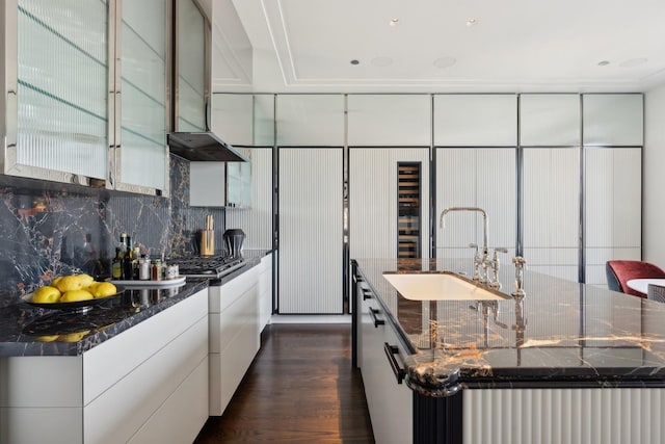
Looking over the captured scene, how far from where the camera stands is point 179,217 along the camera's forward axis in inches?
116

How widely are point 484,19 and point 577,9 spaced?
2.25ft

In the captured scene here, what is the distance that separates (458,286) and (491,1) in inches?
86.8

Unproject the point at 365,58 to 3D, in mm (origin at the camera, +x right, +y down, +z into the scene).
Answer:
(330, -1644, 3648)

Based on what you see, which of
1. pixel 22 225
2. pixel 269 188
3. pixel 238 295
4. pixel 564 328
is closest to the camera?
pixel 564 328

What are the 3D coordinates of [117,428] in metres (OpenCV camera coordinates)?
(-0.69, 0.66, 1.16)

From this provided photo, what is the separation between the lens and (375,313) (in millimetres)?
1564

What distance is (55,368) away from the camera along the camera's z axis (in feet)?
3.27

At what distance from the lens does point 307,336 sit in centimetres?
382

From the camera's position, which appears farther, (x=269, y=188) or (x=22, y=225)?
(x=269, y=188)

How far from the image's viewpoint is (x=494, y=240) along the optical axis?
14.2 ft

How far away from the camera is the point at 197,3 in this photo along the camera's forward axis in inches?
93.7

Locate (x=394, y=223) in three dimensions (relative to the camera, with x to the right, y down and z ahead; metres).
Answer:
(0.74, 0.01, 4.33)

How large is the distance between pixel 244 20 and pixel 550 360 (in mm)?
3050

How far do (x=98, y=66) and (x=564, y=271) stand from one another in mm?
4913

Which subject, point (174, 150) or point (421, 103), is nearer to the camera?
point (174, 150)

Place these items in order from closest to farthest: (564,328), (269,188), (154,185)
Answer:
1. (564,328)
2. (154,185)
3. (269,188)

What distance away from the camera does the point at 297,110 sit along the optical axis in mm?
4391

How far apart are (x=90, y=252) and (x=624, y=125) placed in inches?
218

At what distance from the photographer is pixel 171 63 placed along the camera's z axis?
2.19 m

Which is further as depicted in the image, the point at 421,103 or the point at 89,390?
the point at 421,103

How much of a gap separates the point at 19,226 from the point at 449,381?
1.64 m

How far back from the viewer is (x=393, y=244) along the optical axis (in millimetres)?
4328
